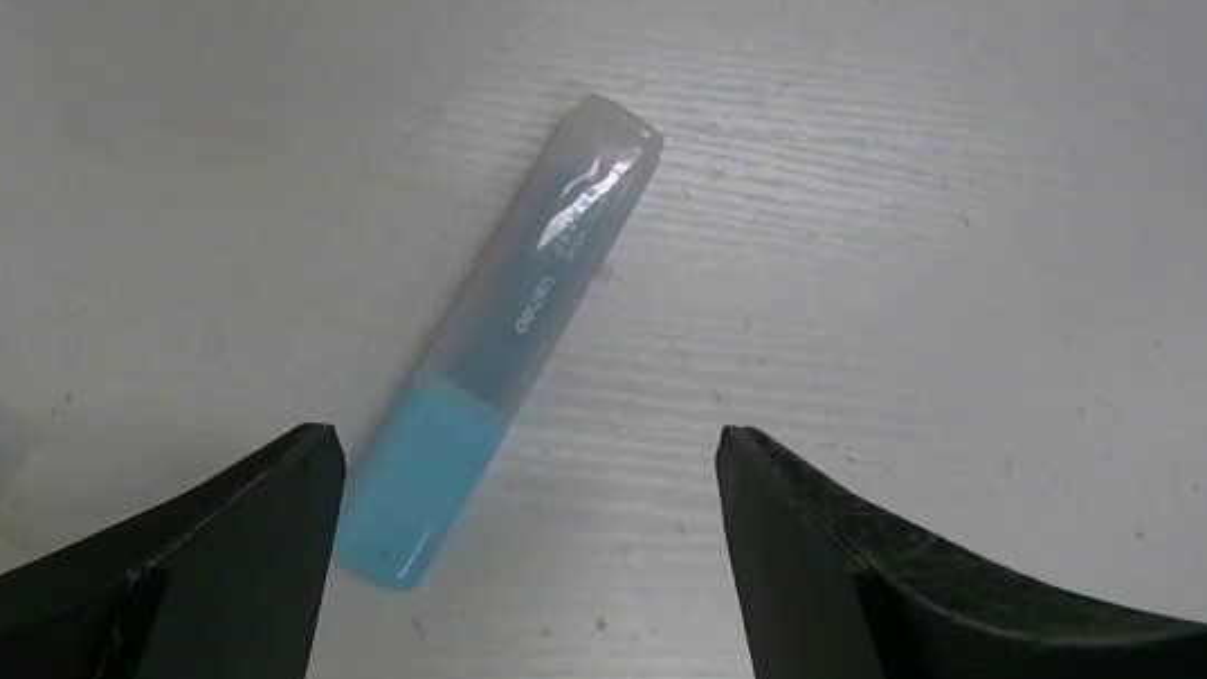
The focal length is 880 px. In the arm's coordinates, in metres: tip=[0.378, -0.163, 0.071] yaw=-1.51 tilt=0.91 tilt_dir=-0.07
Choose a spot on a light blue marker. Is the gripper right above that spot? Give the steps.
Light blue marker: pixel (428, 459)
Spot straight below the gripper: (501, 423)
Gap right in the image ~ -0.015 m
Gap up in the image ~ -0.007 m
Image right, in the arm's axes = (cos(yaw), sin(yaw)) = (cos(-1.51), sin(-1.51)) = (0.061, -0.998)
Image up, in the arm's axes = (-sin(yaw), cos(yaw)) = (0.998, 0.061)
Move = gap right * image right + gap up * image up = -0.015 * (0.061, -0.998) + (-0.007) * (0.998, 0.061) = (-0.008, 0.015) m
New position = tip + move = (0.378, -0.163) + (-0.008, 0.015) = (0.370, -0.148) m
Length of the move = sqrt((-0.008)**2 + 0.015**2) = 0.017 m
Lined up (within 0.02 m)? 0.017 < 0.02, so yes
